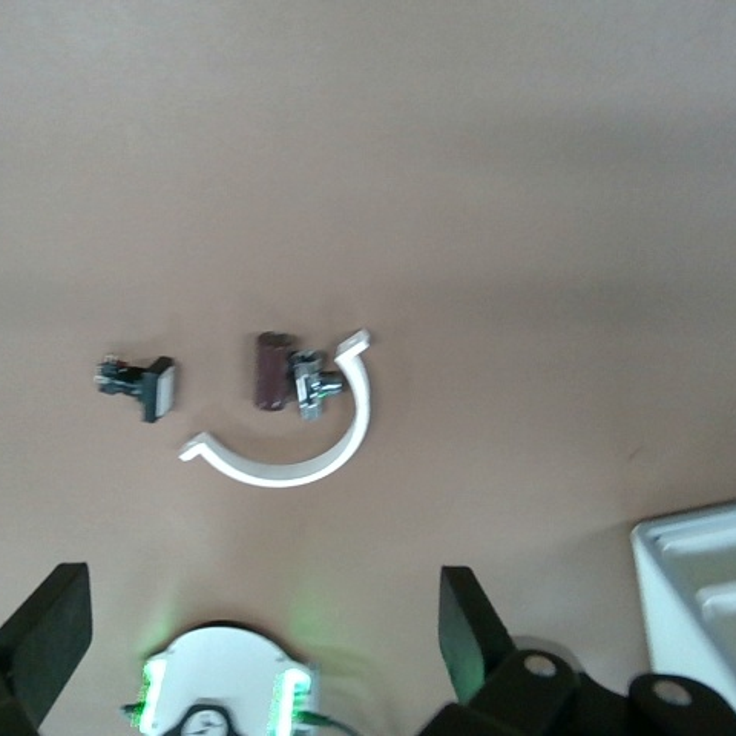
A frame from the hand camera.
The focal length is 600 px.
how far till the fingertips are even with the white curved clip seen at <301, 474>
That'd be 373 mm.

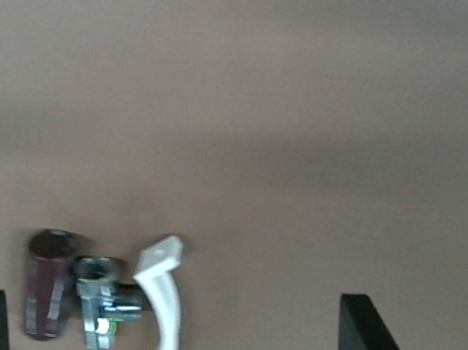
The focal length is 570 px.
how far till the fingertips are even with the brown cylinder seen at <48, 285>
That'd be 156 mm.

